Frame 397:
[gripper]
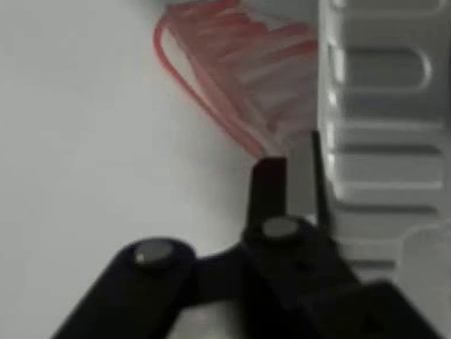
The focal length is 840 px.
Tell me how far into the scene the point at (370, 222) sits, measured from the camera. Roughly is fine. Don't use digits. One hundred forty millimetres.
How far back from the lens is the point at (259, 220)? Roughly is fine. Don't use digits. One hundred thirty-seven millimetres.
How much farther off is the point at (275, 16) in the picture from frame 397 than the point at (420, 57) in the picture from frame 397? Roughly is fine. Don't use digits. Sixty millimetres.
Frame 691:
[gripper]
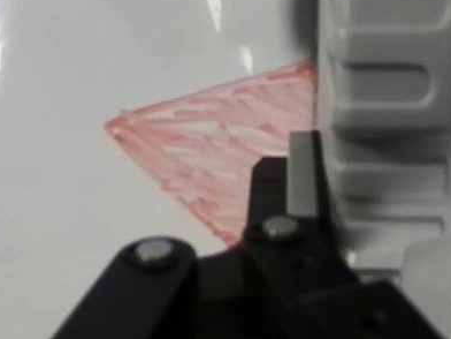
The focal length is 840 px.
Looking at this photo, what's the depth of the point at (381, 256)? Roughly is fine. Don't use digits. One hundred forty-two millimetres.
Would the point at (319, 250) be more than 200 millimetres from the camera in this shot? Nope.
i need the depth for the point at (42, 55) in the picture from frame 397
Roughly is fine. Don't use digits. Two hundred three millimetres.
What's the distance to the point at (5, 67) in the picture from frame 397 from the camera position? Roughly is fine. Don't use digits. Two hundred six millimetres.
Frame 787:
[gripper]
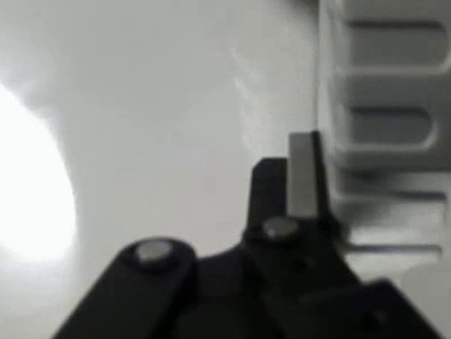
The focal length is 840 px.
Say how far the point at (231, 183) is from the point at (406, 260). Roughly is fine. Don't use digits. Eighty-five millimetres.
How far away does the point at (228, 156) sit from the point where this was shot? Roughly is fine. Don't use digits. Two hundred fifteen millimetres.
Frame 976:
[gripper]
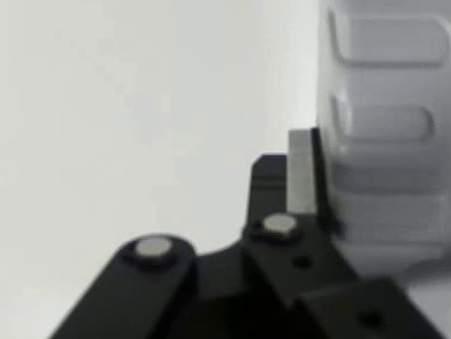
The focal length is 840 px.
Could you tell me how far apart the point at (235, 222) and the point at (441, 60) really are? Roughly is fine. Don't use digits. Two hundred three millimetres.
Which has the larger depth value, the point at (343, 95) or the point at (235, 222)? The point at (235, 222).
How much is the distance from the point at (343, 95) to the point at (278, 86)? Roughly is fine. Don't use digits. One hundred fifty millimetres.
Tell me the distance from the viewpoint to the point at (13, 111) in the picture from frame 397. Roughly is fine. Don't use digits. Two hundred fourteen millimetres.
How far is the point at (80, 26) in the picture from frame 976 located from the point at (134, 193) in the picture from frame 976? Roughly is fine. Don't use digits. Seventy-three millimetres.
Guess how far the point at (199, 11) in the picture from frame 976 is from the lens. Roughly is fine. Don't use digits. Two hundred sixty-two millimetres.
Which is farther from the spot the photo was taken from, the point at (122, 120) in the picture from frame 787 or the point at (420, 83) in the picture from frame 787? The point at (122, 120) in the picture from frame 787.
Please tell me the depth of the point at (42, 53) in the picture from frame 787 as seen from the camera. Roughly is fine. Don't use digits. One hundred ninety-two millimetres.
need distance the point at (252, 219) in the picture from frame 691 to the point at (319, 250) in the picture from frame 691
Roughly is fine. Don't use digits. Nineteen millimetres.
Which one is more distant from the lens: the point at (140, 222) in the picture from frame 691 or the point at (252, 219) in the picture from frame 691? The point at (140, 222) in the picture from frame 691.
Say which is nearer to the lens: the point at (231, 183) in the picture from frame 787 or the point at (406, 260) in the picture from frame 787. The point at (406, 260) in the picture from frame 787.
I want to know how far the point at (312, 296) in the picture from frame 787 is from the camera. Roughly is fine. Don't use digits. One hundred seven millimetres.
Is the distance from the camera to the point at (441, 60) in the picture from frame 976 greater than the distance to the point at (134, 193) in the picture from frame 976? Nope.
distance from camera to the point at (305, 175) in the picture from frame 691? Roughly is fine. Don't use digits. One hundred forty-three millimetres.
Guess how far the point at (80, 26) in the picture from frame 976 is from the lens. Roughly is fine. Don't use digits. Two hundred seventy-one millimetres.
